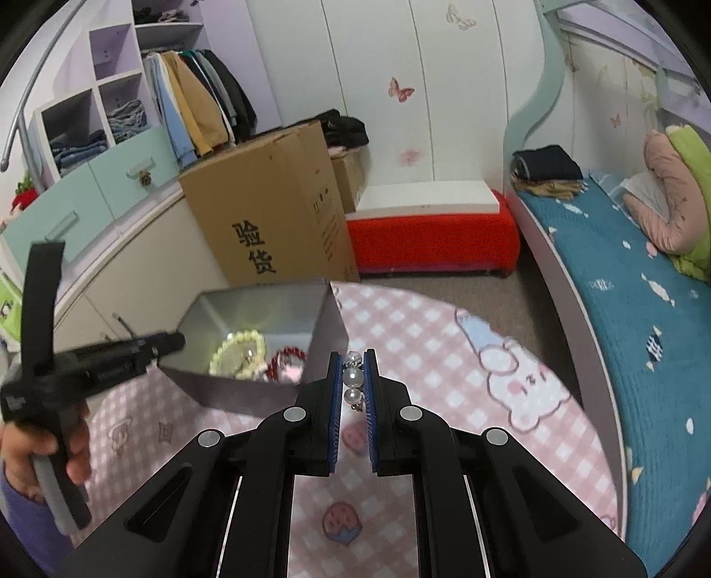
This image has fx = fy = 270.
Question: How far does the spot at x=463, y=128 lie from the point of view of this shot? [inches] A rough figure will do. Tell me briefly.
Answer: About 43 inches from the camera.

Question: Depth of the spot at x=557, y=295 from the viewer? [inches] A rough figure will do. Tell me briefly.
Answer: Looks like 28 inches.

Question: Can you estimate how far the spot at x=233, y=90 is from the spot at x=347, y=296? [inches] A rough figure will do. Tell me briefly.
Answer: 51 inches

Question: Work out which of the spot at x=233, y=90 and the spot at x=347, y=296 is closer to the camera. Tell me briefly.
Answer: It looks like the spot at x=347, y=296 is nearer.

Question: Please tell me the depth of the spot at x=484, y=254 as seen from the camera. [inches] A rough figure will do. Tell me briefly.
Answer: It's roughly 45 inches from the lens.

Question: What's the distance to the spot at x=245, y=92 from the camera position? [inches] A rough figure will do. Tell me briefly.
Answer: I'd say 41 inches.

